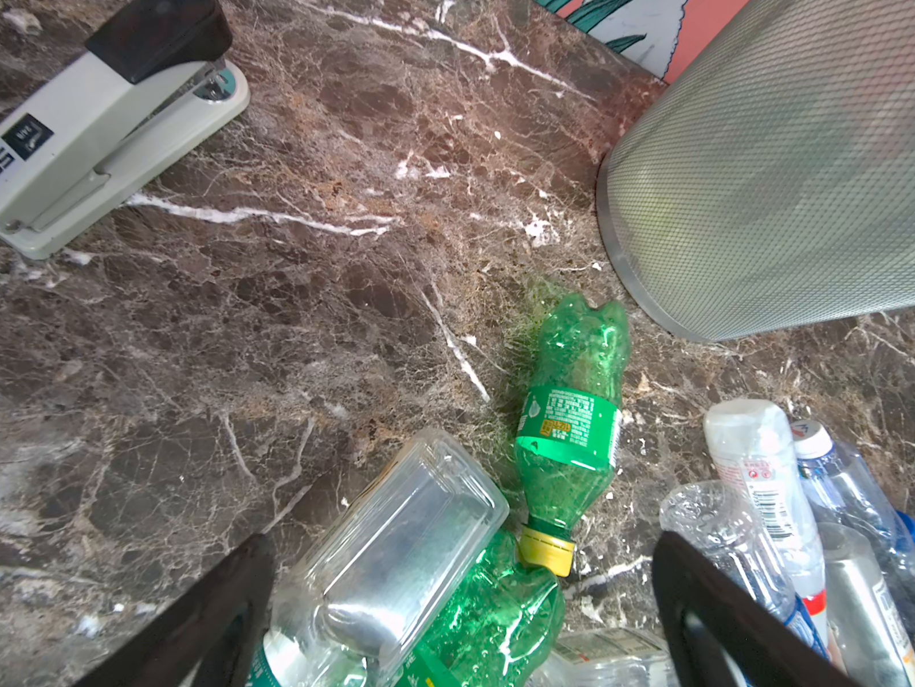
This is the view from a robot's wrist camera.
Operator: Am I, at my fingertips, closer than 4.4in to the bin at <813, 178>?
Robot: no
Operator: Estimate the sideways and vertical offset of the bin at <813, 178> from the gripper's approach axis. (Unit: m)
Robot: 0.197m to the right, 0.063m up
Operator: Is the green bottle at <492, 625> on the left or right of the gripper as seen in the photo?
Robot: right
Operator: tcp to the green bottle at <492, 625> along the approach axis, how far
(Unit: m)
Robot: approx. 0.045m
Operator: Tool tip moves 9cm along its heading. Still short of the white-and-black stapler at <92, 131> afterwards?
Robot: yes
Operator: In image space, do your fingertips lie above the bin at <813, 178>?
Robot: no
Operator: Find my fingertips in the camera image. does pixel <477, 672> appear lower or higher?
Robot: lower
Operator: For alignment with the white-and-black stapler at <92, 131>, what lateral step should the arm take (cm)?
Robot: 16.9cm to the left
